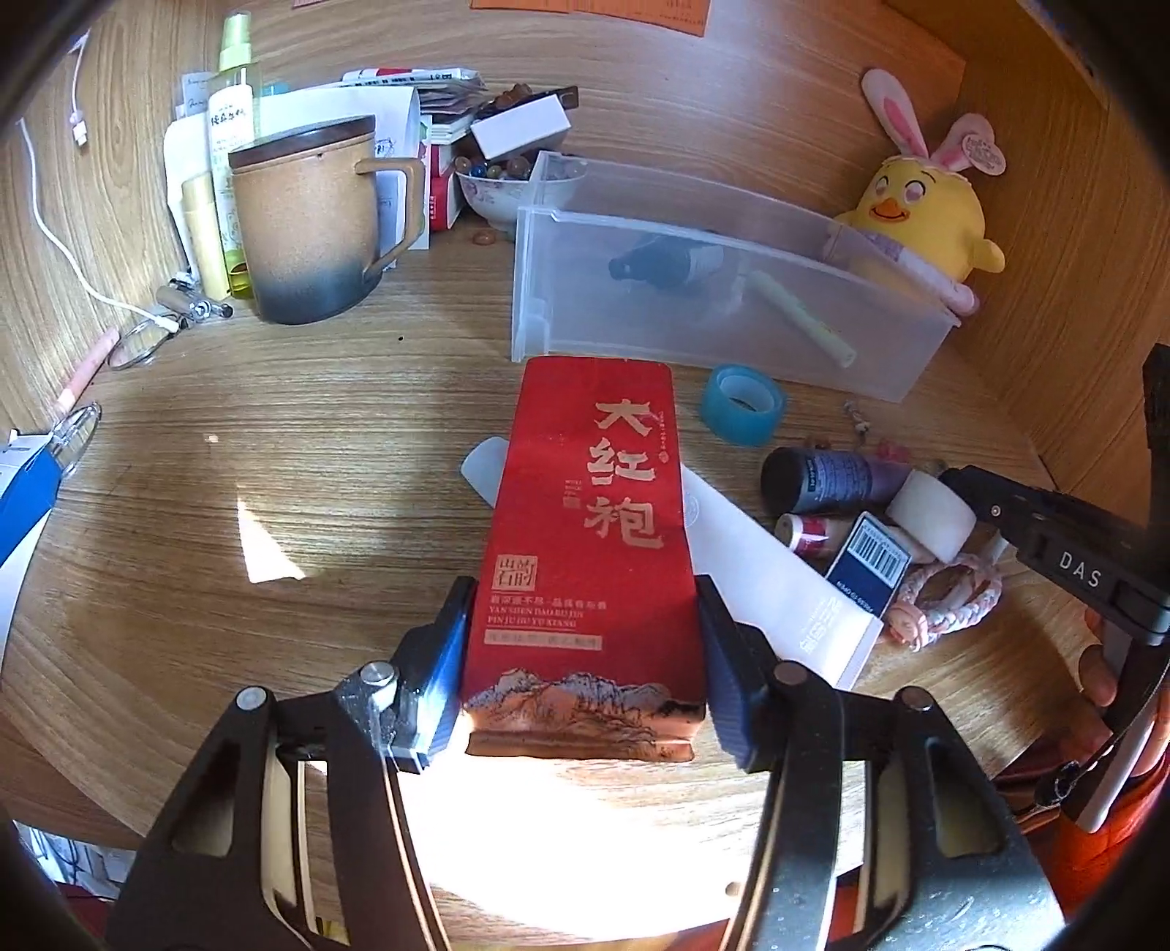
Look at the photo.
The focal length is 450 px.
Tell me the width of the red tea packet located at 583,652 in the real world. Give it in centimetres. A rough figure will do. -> 5
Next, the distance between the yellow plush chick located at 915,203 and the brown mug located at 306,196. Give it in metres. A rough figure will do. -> 0.46
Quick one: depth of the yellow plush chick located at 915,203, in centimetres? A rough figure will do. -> 27
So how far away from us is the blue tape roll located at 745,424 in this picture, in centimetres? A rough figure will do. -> 19
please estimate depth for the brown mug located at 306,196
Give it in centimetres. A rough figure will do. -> 16
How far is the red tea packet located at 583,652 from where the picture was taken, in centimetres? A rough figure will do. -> 9
